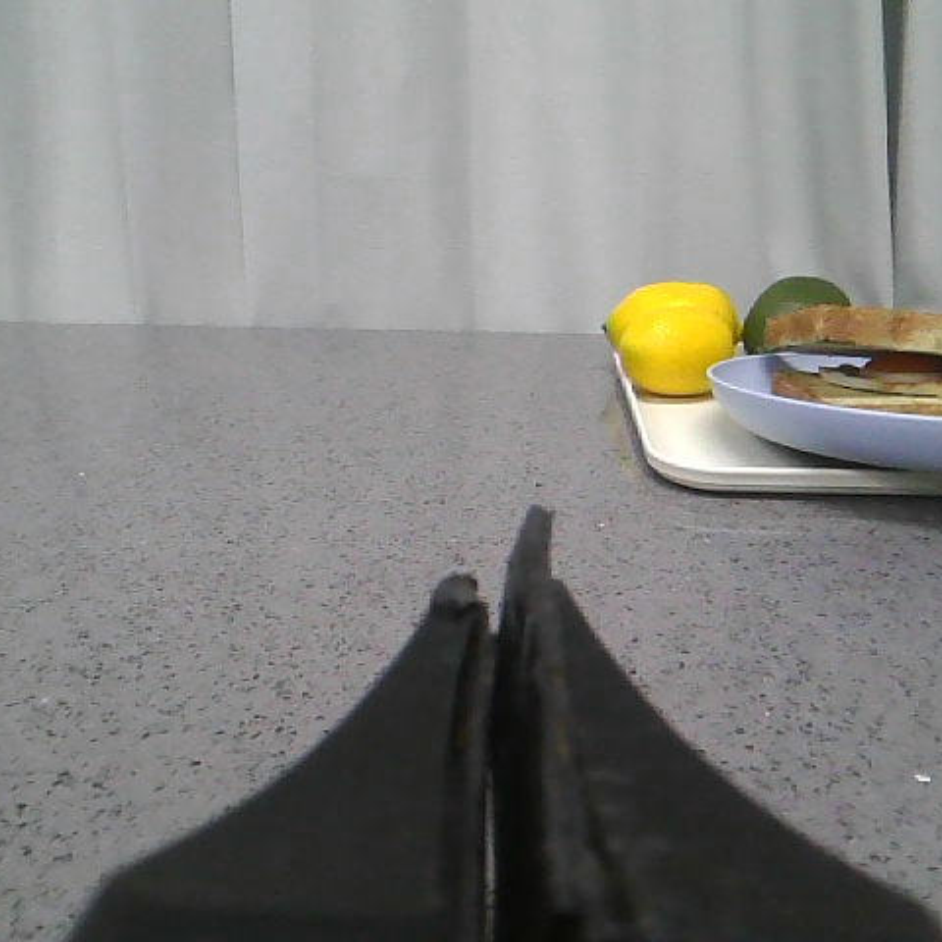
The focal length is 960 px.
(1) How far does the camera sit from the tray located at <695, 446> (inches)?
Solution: Estimated at 20.3 inches.
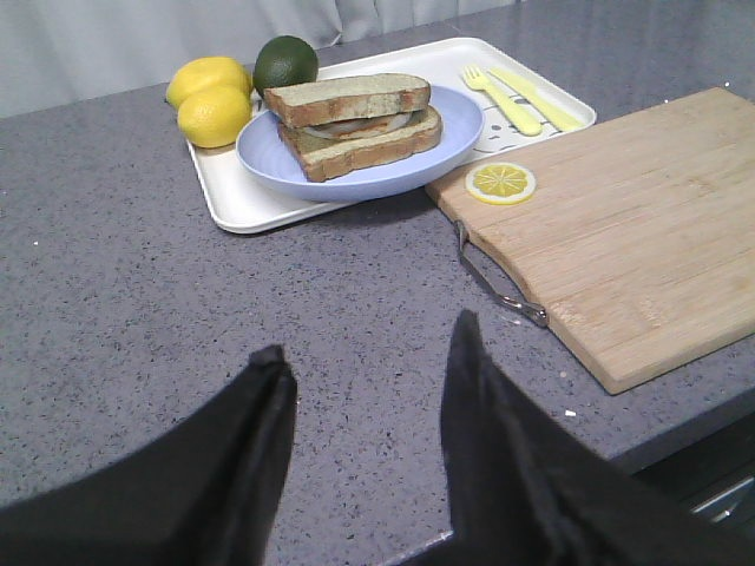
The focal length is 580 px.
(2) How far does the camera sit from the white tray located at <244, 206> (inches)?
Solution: Estimated at 19.8 inches.
